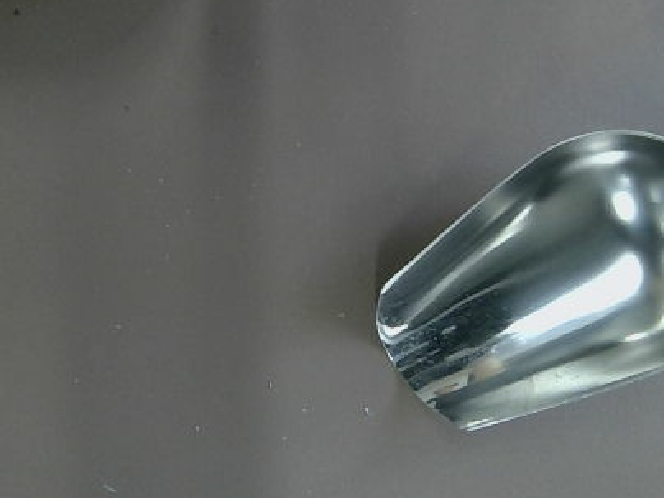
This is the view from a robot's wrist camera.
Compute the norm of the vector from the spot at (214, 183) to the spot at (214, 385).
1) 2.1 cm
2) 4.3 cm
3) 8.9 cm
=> 3
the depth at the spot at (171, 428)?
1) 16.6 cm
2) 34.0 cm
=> 2
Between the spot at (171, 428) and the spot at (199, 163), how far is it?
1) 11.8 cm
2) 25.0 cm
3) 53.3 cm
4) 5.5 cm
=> 1
